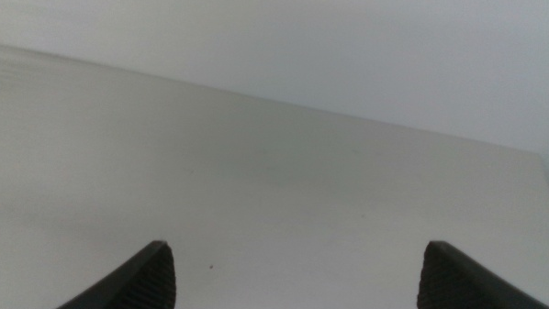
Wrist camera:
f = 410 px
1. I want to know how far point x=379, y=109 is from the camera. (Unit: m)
Maybe 0.659 meters.
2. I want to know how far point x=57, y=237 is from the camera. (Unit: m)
Maybe 0.452 meters.
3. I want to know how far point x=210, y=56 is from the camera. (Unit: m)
Maybe 0.697 meters.
